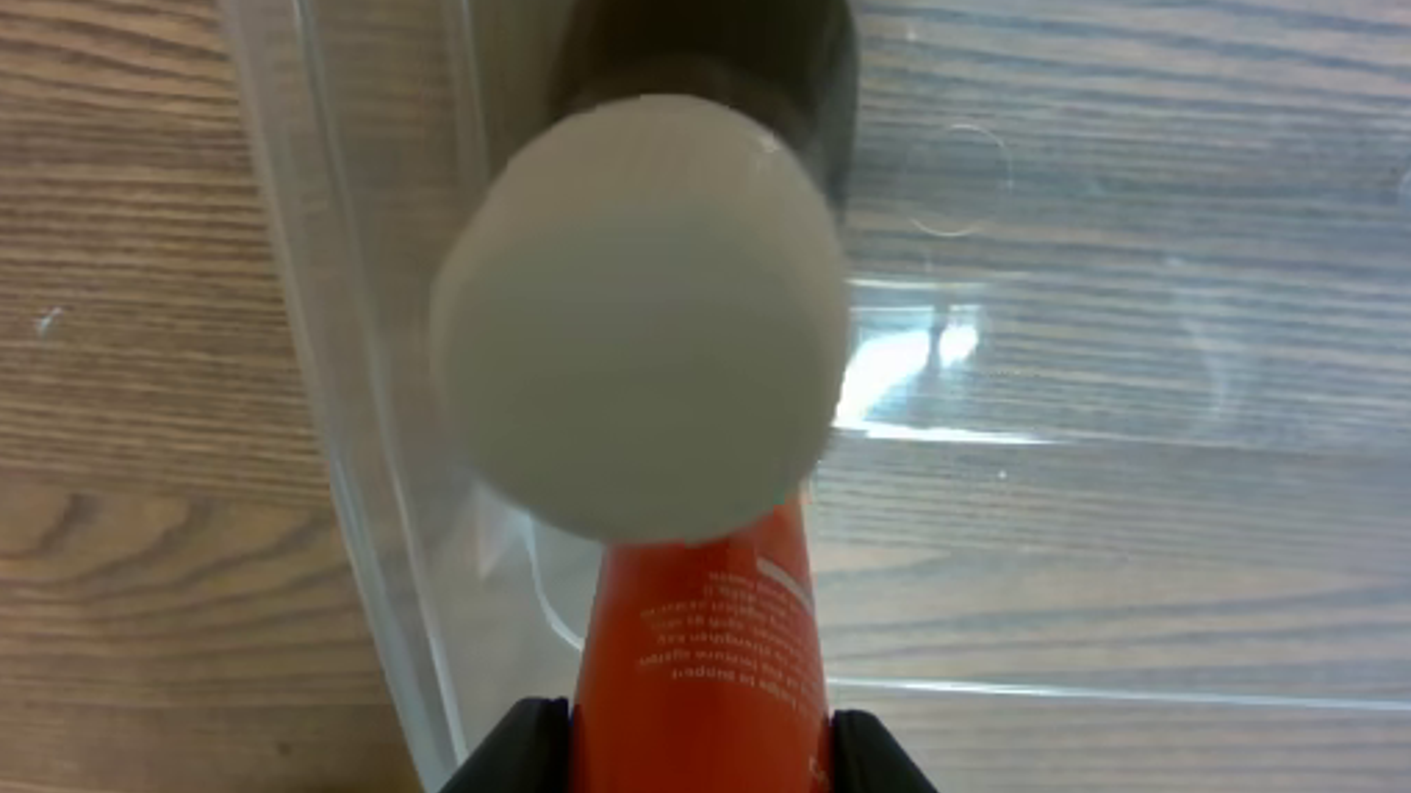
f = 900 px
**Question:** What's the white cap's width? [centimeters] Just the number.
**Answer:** 2.6

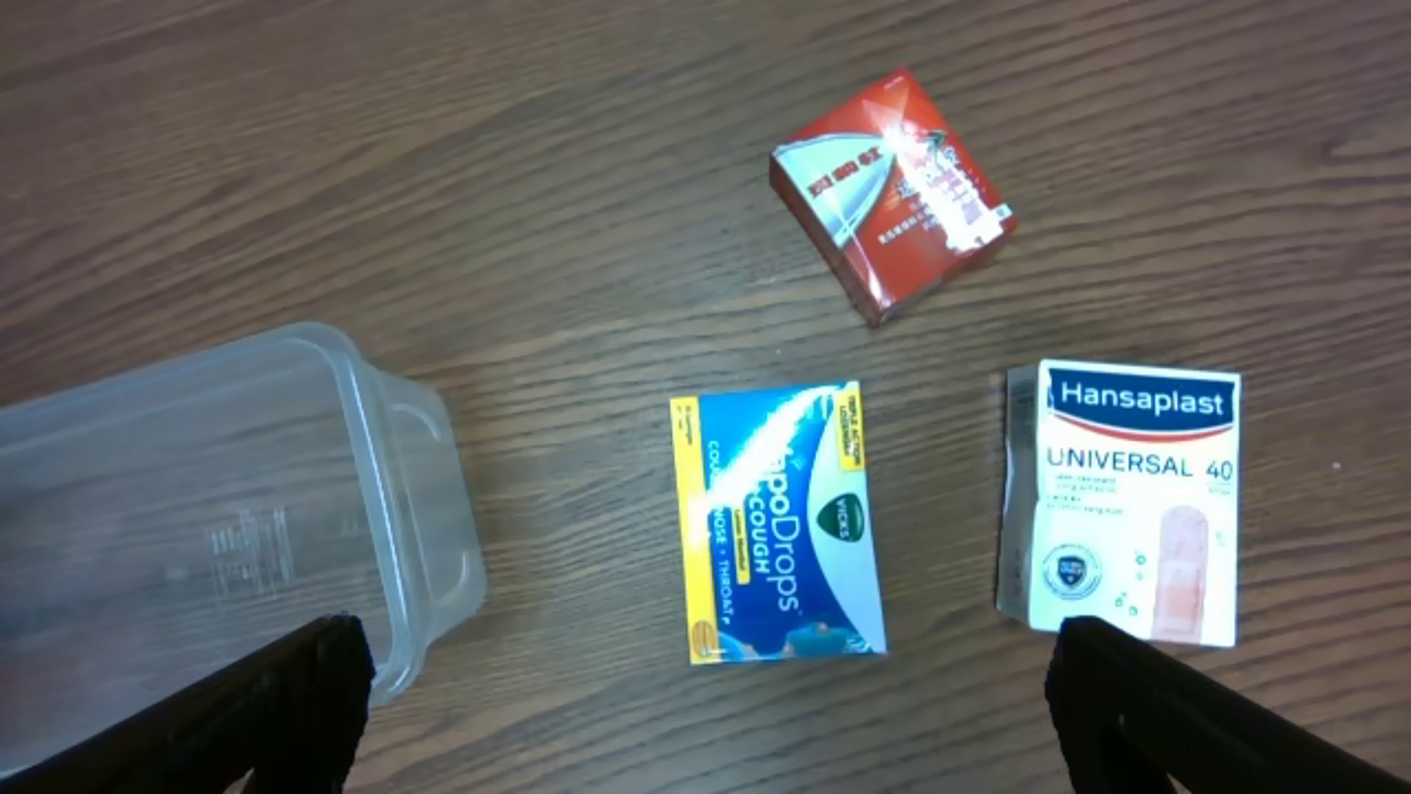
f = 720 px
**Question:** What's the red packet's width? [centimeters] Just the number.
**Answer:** 7.5

